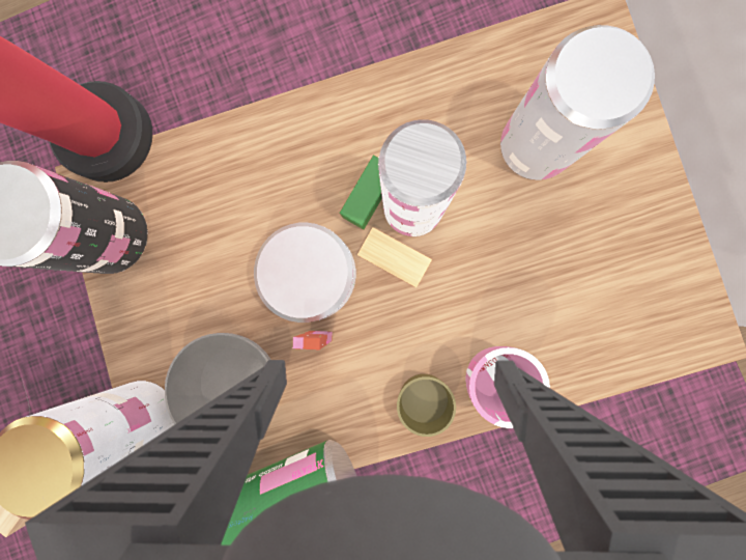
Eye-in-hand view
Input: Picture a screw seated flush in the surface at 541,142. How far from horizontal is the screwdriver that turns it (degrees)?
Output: 0 degrees
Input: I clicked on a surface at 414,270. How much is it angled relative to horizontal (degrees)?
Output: 0 degrees
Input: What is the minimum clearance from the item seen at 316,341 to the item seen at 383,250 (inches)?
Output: 3 in
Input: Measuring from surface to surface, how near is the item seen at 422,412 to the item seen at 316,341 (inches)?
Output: 3 in
